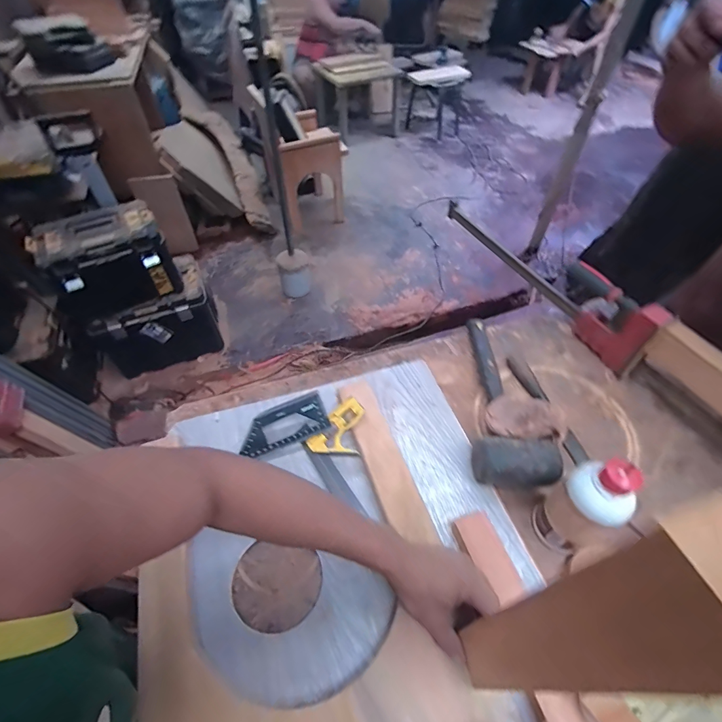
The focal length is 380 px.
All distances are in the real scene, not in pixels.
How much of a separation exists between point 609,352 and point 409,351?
1.227 feet

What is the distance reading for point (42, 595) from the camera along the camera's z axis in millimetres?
197

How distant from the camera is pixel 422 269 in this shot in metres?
2.301

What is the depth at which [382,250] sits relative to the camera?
2469 mm

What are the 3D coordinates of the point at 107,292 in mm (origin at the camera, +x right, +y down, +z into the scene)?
(-1014, -274, 1538)

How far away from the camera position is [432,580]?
0.409 m

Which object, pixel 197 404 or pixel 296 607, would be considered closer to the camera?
pixel 296 607

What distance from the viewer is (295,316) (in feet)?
6.829

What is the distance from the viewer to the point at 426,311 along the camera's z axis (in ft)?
6.871

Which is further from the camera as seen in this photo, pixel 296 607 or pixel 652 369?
pixel 652 369

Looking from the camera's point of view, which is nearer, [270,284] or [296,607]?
[296,607]

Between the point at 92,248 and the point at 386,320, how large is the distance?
4.353ft

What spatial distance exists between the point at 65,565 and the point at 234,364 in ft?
5.878

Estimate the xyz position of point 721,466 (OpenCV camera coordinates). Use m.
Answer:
(0.565, 0.165, 0.604)

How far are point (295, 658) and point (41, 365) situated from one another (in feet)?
5.624

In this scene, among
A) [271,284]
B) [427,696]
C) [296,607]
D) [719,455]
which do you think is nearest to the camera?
[427,696]

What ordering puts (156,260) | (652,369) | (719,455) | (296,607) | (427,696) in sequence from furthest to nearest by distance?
1. (156,260)
2. (652,369)
3. (719,455)
4. (296,607)
5. (427,696)

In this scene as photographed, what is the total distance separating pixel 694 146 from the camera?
1.551 metres

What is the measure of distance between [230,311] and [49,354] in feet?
2.706

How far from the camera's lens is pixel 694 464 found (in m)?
0.621

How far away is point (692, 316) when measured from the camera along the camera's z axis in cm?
66.2

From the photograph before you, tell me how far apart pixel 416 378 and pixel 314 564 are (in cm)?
34.9

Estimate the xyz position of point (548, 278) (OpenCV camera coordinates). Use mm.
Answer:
(1138, -499, 2335)
